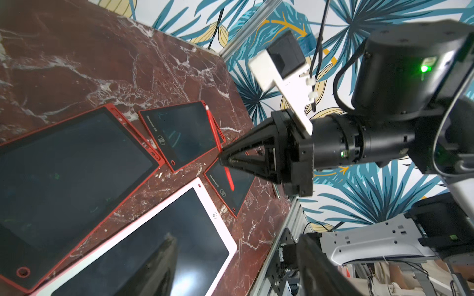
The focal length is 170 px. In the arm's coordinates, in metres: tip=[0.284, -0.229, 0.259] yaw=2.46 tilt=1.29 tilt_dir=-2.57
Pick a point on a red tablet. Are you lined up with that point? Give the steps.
Red tablet: at (74, 168)
Where the gripper would land, going straight down: (103, 268)
Error right in the picture ≈ -0.085 m
Error up in the picture ≈ 0.108 m
Picture right, in the arm's axes = (cos(yaw), sin(yaw)) = (cos(2.46), sin(2.46)) = (-0.777, 0.630)
Picture up, in the arm's axes = (-sin(yaw), cos(yaw)) = (-0.630, -0.777)
Move = error right * picture right + error up * picture up = -0.085 * (-0.777, 0.630) + 0.108 * (-0.630, -0.777) = (-0.002, -0.137) m
New position = tip + move = (0.284, -0.229) + (-0.002, -0.137) = (0.282, -0.366) m
Distance to move = sqrt((-0.002)^2 + (-0.137)^2) = 0.137 m
Lined up (within 0.02 m)? 0.137 >= 0.02, so no
